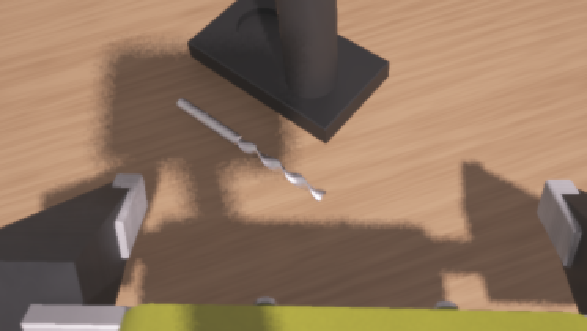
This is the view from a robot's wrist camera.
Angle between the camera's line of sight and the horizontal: 59°
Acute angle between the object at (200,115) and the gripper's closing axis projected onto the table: 37°
